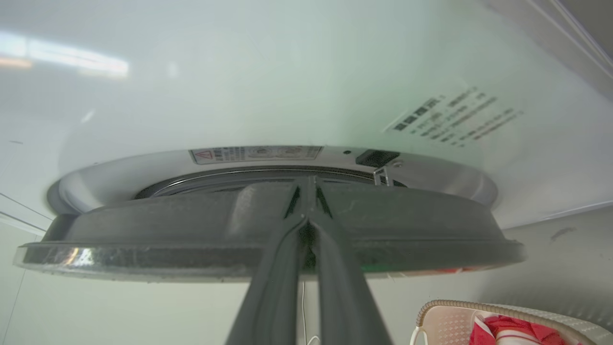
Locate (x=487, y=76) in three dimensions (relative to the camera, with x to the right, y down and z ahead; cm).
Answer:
(7.4, -3.8, 9.3)

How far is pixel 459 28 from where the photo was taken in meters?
0.07

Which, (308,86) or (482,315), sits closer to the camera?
(308,86)

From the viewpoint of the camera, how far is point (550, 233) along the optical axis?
1.364ft

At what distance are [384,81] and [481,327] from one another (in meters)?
0.58

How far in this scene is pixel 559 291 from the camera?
37.8 centimetres

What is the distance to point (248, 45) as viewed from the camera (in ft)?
0.24

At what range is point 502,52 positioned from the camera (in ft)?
0.28

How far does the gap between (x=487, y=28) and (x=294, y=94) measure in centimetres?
6.9

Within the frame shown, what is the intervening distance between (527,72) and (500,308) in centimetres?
42.1

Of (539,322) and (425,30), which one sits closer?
(425,30)

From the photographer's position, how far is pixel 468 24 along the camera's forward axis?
7.4cm

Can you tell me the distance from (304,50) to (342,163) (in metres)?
0.11

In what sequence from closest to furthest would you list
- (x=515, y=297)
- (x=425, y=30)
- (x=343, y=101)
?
1. (x=425, y=30)
2. (x=343, y=101)
3. (x=515, y=297)

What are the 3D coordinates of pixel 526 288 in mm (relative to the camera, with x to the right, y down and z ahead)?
(413, 220, 417)

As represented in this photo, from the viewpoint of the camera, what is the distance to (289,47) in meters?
0.07

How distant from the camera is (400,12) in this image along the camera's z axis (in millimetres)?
66

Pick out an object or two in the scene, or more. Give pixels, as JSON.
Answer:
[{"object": "washing machine door", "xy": [144, 225]}]
